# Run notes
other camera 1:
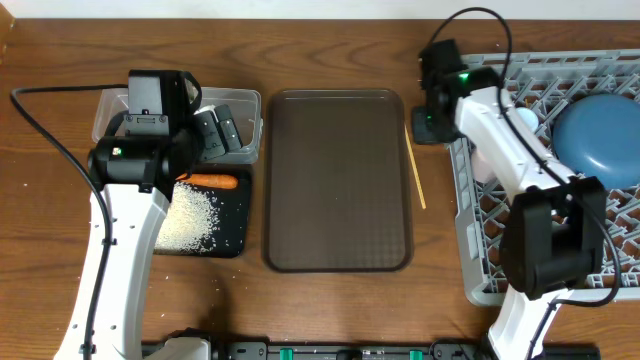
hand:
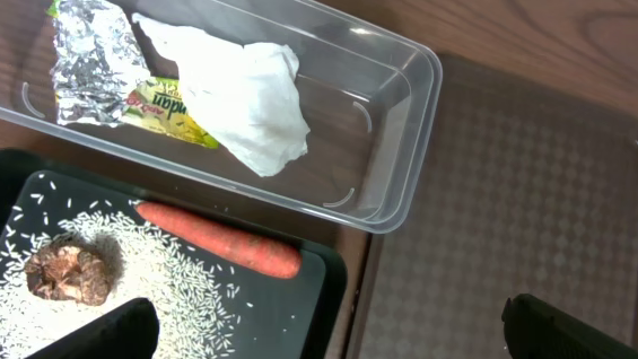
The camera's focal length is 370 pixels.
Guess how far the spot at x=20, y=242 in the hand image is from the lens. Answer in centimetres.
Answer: 28.5
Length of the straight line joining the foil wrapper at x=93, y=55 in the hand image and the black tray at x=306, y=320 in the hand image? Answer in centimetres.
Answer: 27.1
